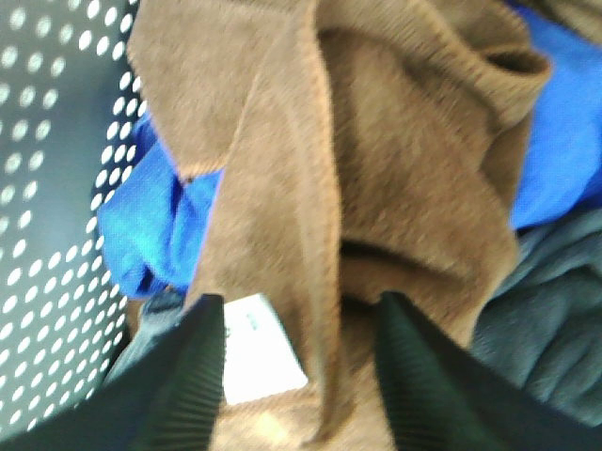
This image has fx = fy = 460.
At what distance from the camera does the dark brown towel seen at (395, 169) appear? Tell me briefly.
About 0.130 m from the camera.
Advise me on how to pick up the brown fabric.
Pinch a raised fold firmly and lift slowly so that it doesn't drag the other fabrics along.
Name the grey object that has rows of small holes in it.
It looks like the side of a perforated basket.
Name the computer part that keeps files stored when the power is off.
The hard drive or SSD
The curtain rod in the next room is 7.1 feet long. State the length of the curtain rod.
7.1 feet
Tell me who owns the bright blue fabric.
I can't tell who owns it from the photo.
